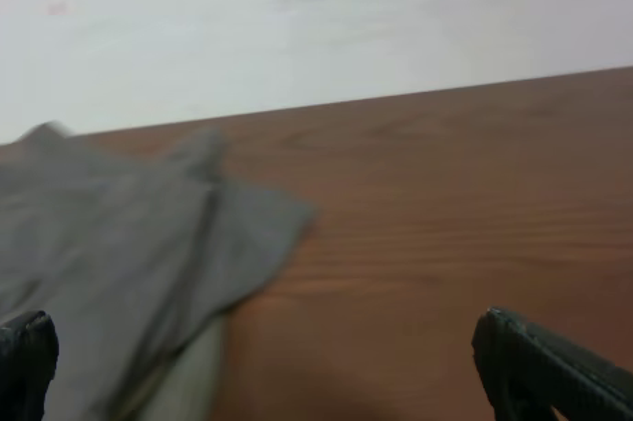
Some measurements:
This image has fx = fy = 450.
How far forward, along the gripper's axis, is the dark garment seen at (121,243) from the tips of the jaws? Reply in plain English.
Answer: Looking down the gripper's axis, the fingertips are behind the dark garment seen at (121,243) by 5.9 inches.
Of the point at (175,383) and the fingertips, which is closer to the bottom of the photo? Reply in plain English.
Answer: The point at (175,383) is closer to the bottom edge than the fingertips.
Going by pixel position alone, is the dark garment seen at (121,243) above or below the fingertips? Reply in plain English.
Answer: In the 2D image, the dark garment seen at (121,243) is above the fingertips.
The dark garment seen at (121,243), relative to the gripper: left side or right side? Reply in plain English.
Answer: Horizontally, the dark garment seen at (121,243) is offset from the gripper to the left.
